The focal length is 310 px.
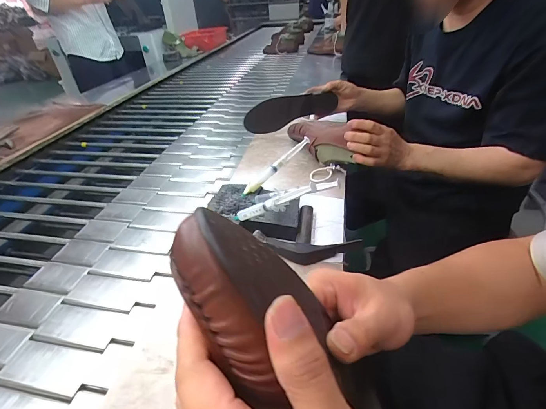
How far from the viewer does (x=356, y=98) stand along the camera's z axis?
0.88 m

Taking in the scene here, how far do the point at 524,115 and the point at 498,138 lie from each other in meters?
0.06

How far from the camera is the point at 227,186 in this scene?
609mm

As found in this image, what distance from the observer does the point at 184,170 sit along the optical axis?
2.837 ft

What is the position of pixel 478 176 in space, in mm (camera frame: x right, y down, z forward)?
(423, -59, 639)

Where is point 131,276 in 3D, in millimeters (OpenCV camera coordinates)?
(-250, 127, 557)

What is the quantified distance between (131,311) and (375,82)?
1228 mm

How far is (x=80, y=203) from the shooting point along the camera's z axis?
760 mm

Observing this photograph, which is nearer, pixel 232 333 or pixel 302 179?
pixel 232 333

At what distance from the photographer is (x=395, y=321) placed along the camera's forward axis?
0.24m

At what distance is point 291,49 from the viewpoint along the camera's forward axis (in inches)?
85.40

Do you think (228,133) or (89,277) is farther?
(228,133)

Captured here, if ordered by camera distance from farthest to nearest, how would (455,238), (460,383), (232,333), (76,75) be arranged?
1. (76,75)
2. (455,238)
3. (460,383)
4. (232,333)

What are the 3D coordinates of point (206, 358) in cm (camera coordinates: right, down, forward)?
(-3.3, 7.6, 15.5)

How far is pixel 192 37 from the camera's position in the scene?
7.098 feet

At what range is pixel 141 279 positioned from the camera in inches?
21.62

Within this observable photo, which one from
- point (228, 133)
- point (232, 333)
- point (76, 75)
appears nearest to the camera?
point (232, 333)

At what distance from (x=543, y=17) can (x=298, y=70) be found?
128.5cm

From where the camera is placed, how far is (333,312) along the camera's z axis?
0.838ft

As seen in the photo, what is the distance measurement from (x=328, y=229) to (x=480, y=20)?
0.56 metres

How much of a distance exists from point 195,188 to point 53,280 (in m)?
0.35

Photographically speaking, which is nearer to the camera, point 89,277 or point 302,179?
point 89,277

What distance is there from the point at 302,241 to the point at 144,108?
1.18 metres
